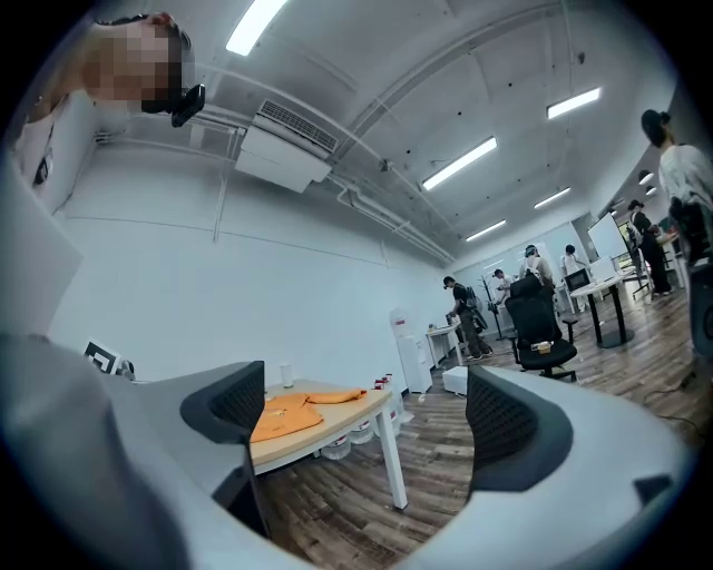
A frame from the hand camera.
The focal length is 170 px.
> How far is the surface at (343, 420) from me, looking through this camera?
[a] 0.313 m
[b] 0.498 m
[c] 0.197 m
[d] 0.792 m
[b]
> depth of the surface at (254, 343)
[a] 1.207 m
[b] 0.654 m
[a]
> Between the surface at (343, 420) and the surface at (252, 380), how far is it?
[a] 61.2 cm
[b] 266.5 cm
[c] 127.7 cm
[a]
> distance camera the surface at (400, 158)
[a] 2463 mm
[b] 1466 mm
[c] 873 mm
[a]
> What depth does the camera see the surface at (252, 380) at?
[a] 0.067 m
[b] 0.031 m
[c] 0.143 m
[a]
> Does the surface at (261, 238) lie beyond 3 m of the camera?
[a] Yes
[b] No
[b]
